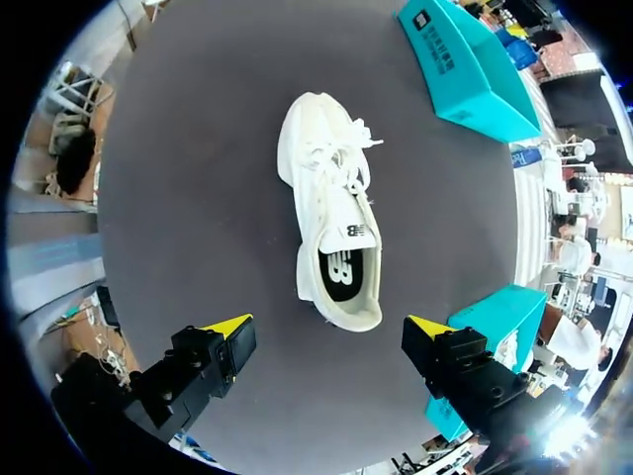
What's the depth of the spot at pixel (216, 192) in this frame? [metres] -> 0.243 m
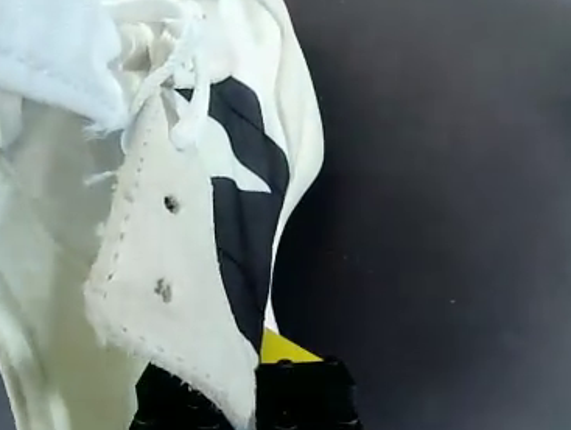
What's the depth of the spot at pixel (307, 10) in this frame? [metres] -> 0.208 m
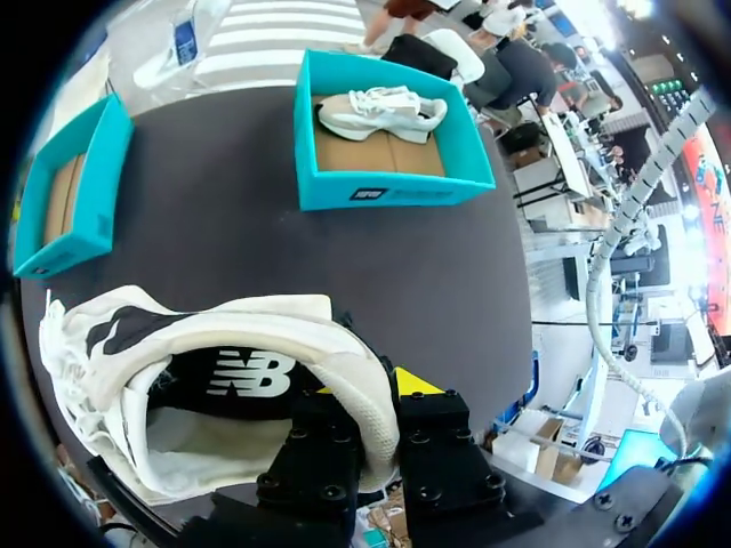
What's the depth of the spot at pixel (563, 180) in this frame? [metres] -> 1.194 m
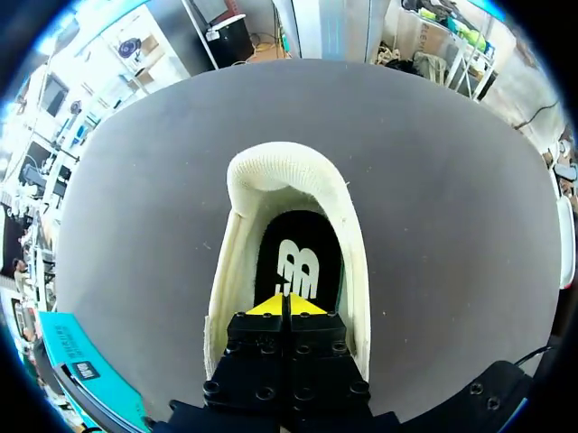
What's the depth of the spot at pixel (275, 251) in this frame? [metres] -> 0.121 m
